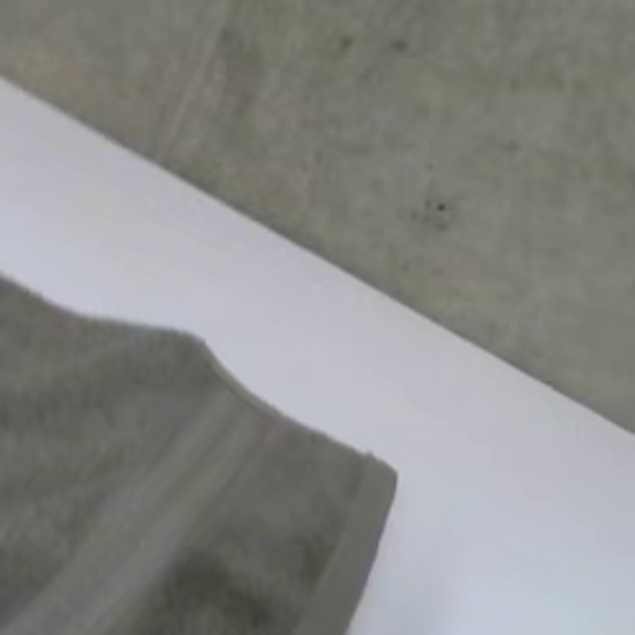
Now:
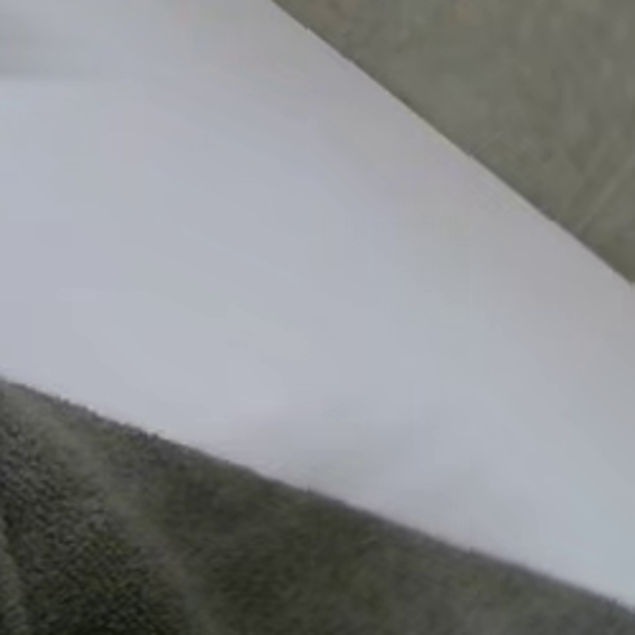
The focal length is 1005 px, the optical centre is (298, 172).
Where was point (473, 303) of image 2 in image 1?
[40, 242]
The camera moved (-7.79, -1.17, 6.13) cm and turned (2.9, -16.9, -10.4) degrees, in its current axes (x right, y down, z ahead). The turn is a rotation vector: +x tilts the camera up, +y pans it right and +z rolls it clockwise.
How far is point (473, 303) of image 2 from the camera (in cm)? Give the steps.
Match in image 1: (40, 242)
Lens distortion: small
Corrected for the turn = (40, 242) rotated by (-2.9, 16.9, 10.4) degrees = (327, 270)
Shift in x = 327 − 473 = -146 px
Pixels from centre = 327 − 298 = 29 px
Depth = (focal length × move right − pixels from centre × move ahead) / shift = (1005 × (-7.79) − 29 × 6.13) / (-146) = (-7828.95 − 177.77) / (-146) = -8006.72 / (-146) = 54.8 cm
